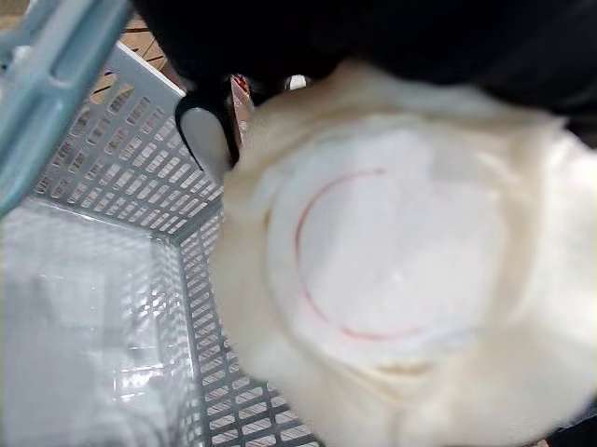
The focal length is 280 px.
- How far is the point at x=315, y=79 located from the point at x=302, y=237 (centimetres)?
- The distance separating the point at x=315, y=79 and the point at x=302, y=237 is roughly 4.1 centimetres.
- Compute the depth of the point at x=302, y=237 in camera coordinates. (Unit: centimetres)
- The point at x=302, y=237 has a depth from the camera of 6.2 centimetres.
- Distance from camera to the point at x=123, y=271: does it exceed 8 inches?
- yes
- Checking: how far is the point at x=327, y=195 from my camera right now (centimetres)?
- The z-distance from the camera to the point at x=327, y=195 is 6.0 centimetres.
